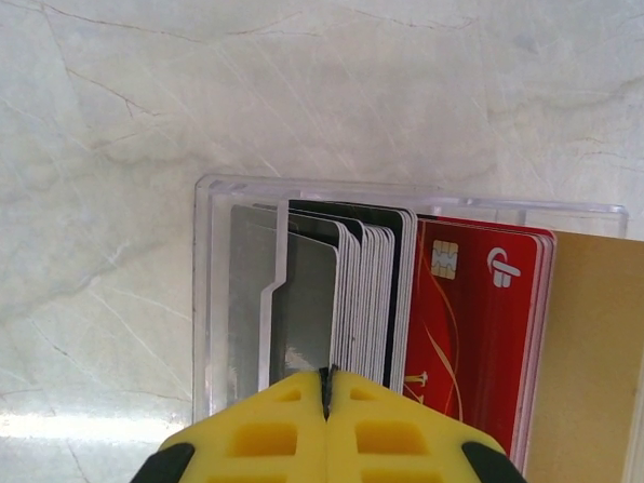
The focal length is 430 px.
I'm trying to figure out if the spot at pixel <178, 262> or the spot at pixel <486, 43> is closer to the camera. Which? Tell me briefly.
Answer:
The spot at pixel <178, 262> is in front.
Please tell me the depth of the spot at pixel <49, 121> as seen from the camera. A rough figure will do. Tell me briefly.
Answer:
Roughly 124 mm.
Depth of the spot at pixel <259, 414> from the viewer? A rough figure will do. Tell me briefly.
Answer:
72 mm or so.
Give the depth of the spot at pixel <105, 467> relative to the camera. A rough figure will do. Tell me briefly.
Answer:
Somewhere near 146 mm.
Estimate, in the real 3D scene, the distance from the spot at pixel <486, 43> to the spot at pixel <450, 432>. A rough figure will do. Tell me briefly.
Answer:
My estimate is 159 mm.
does the spot at pixel <471, 128> sit closer to the lens than the spot at pixel <450, 432> does
Return a boolean.
Answer:
False
How far is the spot at pixel <178, 262> to the spot at pixel <259, 414>? A rough figure will do. Tell me briefly.
Answer:
It's about 83 mm.
